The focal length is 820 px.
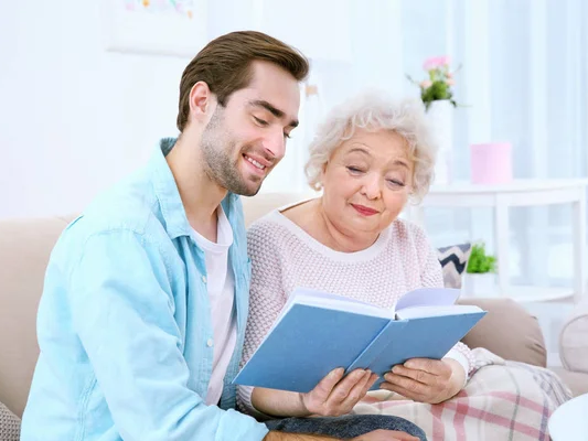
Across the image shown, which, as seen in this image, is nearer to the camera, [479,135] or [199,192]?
[199,192]

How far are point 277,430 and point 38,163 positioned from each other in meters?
1.55

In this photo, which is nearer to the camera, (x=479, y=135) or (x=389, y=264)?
(x=389, y=264)

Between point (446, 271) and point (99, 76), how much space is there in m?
1.40

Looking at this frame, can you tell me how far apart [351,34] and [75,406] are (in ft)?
10.4

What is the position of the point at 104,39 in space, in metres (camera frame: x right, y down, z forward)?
(-0.66, -0.63, 2.86)

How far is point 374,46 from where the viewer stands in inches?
162

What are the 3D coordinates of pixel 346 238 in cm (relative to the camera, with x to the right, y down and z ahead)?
(12, 4, 185)

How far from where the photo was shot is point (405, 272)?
188 centimetres

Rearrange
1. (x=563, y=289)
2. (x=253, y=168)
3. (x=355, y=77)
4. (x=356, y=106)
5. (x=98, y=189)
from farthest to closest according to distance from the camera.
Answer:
1. (x=355, y=77)
2. (x=563, y=289)
3. (x=98, y=189)
4. (x=356, y=106)
5. (x=253, y=168)

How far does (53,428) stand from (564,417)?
78 centimetres

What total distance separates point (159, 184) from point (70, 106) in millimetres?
1519

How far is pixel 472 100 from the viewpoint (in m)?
3.96

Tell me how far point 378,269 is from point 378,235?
4.5 inches

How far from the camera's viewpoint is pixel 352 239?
185 cm

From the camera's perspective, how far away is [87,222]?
49.3 inches

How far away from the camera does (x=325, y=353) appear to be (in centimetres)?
129

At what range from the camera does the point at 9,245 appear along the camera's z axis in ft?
5.45

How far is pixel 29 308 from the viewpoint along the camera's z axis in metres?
1.63

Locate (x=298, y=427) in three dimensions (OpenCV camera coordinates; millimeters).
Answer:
(8, 384, 1523)

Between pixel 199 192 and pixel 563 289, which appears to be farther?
pixel 563 289

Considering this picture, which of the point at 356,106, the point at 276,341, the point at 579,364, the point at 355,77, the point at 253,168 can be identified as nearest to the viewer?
the point at 276,341

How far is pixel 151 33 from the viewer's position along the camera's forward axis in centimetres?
304
